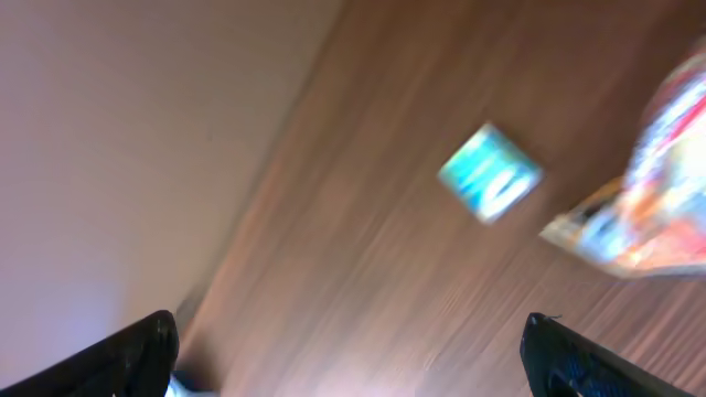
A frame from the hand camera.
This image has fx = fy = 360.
1. From point column 573, row 169, how far is point column 214, row 277? Measure in metres.
Somewhere around 0.561m.
2. Give me the depth of point column 120, row 136. Measure in metres.
Roughly 0.447m.
3. What's the camera's distance to point column 417, row 107? Measure in metres.
The camera is 0.440m from point column 417, row 107.
4. Point column 353, row 330 is further than point column 512, row 118 by how much? Measure in metres.
Point column 353, row 330 is 0.069m farther back.
5. What's the z-distance of point column 114, row 98 from the camera? Measure in metres.
Estimated at 0.423m.
6. What's the range from the camera to point column 214, row 277? Measure in metres.
Somewhere near 0.628m.
